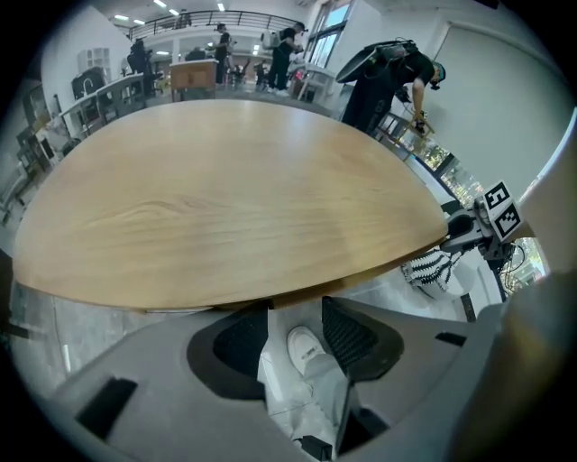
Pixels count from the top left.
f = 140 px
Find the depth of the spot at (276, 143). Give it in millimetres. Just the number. 143
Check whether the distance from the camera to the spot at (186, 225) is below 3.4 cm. No.
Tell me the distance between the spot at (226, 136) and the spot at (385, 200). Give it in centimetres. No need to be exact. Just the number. 19
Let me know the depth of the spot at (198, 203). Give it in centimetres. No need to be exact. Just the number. 7
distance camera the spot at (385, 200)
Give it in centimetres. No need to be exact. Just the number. 13
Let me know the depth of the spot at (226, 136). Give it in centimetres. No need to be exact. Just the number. 13
